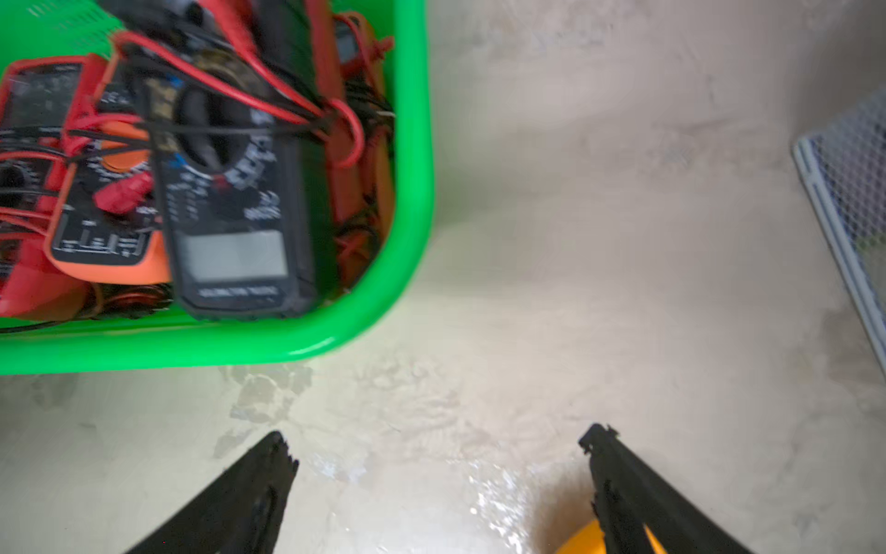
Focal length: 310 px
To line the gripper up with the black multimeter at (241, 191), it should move 78 millimeters to the left and 61 millimeters up.
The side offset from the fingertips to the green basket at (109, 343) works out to 158 millimeters to the left.
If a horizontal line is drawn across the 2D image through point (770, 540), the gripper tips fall above it.
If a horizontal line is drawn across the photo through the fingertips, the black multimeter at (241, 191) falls above it.
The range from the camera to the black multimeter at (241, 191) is 122 millimeters.
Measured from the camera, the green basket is 148 millimeters away.
